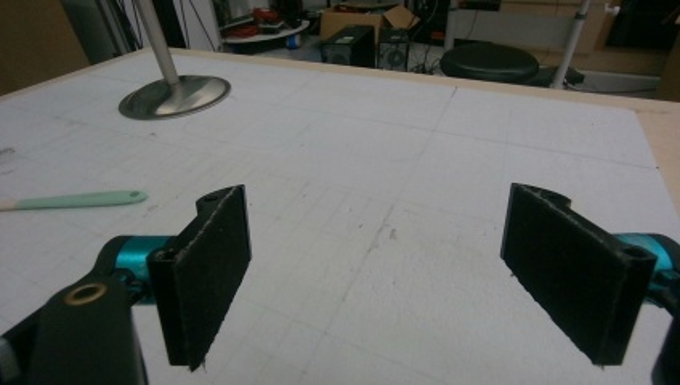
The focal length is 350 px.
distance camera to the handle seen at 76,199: 0.298 meters.
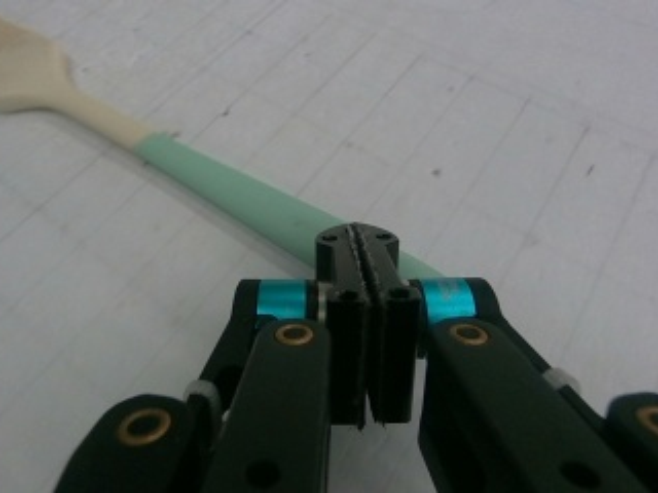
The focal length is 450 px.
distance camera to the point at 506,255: 0.119 meters.
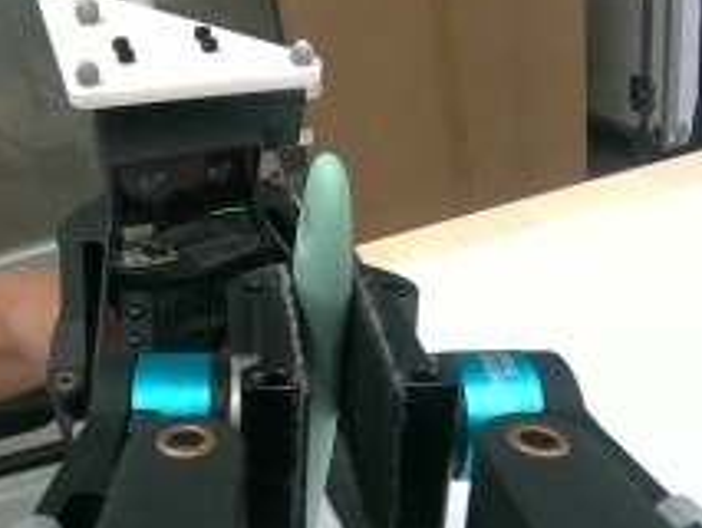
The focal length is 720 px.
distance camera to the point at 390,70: 1.757 meters.
